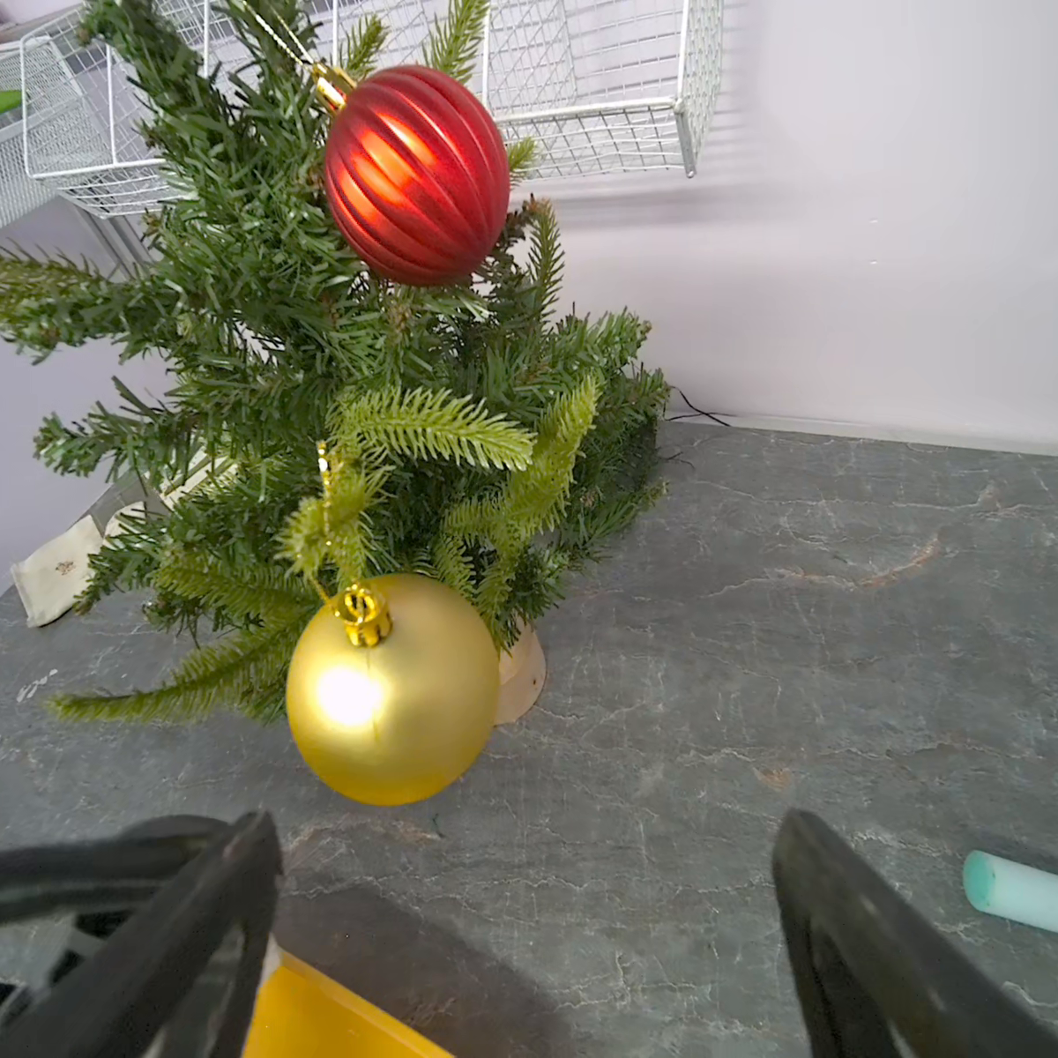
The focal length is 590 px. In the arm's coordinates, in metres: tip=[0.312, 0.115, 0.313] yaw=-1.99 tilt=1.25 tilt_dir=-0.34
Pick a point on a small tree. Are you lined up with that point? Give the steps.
Small tree: at (402, 428)
Spot straight below the gripper: (649, 1053)
Offset right in the image ~ -0.045 m
Offset up in the image ~ 0.128 m
Image right, in the arm's axes = (cos(yaw), sin(yaw)) = (cos(-1.99), sin(-1.99)) = (-0.407, -0.913)
Image up, in the arm's axes = (-sin(yaw), cos(yaw)) = (0.913, -0.407)
Move = offset right * image right + offset up * image up = -0.045 * (-0.407, -0.913) + 0.128 * (0.913, -0.407) = (0.135, -0.011) m
Goal = tip + move = (0.312, 0.115) + (0.135, -0.011) = (0.447, 0.104) m
Distance to move = sqrt(0.135**2 + (-0.011)**2) = 0.135 m
Lined up (within 0.02 m)? 0.135 >= 0.02, so no
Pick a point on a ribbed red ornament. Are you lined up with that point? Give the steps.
Ribbed red ornament: at (420, 170)
Spot straight below the gripper: (649, 1053)
Offset right in the image ~ -0.019 m
Offset up in the image ~ 0.148 m
Image right, in the arm's axes = (cos(yaw), sin(yaw)) = (cos(-1.99), sin(-1.99)) = (-0.407, -0.913)
Image up, in the arm's axes = (-sin(yaw), cos(yaw)) = (0.913, -0.407)
Move = offset right * image right + offset up * image up = -0.019 * (-0.407, -0.913) + 0.148 * (0.913, -0.407) = (0.143, -0.043) m
Goal = tip + move = (0.312, 0.115) + (0.143, -0.043) = (0.455, 0.072) m
Distance to move = sqrt(0.143**2 + (-0.043)**2) = 0.149 m
Lined up (within 0.02 m)? 0.149 >= 0.02, so no
